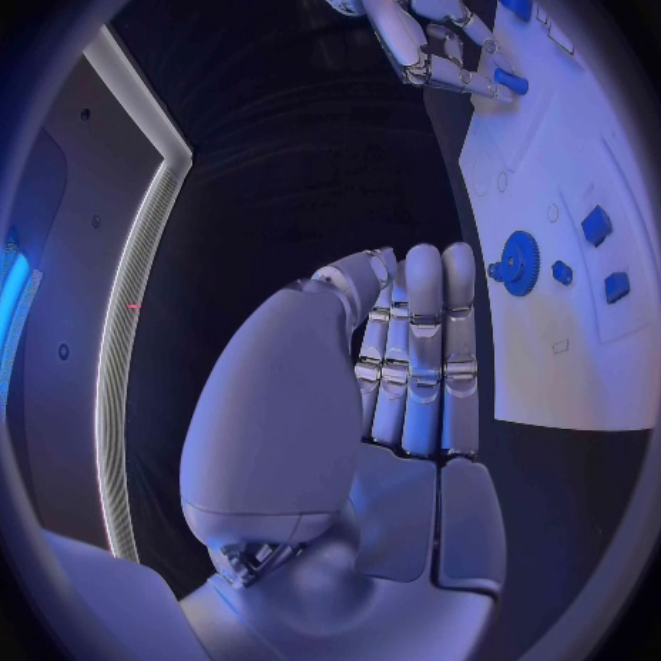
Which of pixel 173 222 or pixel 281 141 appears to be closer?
pixel 281 141

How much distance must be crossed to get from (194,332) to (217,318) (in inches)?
8.08

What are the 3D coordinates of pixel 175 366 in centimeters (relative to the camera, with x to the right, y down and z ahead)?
(-91.6, 17.5, 91.9)

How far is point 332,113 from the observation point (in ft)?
2.69

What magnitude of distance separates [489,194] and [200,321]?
115.4cm

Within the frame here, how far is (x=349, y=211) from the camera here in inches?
26.68

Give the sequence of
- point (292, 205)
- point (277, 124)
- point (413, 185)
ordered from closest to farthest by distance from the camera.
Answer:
point (413, 185)
point (292, 205)
point (277, 124)

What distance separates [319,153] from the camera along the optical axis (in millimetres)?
781

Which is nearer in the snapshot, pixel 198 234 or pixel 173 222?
pixel 198 234

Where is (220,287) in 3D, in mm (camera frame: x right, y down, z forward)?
(-545, -170, 851)

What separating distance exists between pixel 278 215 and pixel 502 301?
0.84 m

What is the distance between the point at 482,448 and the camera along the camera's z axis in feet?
0.75

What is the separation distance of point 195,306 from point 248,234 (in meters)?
0.45

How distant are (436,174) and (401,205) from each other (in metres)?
0.22

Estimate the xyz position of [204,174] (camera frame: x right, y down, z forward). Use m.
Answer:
(-1.056, -1.035, 1.195)

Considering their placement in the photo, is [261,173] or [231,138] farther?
[231,138]

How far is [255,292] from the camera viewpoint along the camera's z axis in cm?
76.0

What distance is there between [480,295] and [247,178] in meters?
1.20

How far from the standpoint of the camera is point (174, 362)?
36.56 inches

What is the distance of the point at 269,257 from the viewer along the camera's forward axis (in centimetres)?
76.0

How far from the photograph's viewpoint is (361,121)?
2.466 feet

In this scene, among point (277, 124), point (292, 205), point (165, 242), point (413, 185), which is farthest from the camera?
point (165, 242)

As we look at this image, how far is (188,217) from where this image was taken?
1136 millimetres
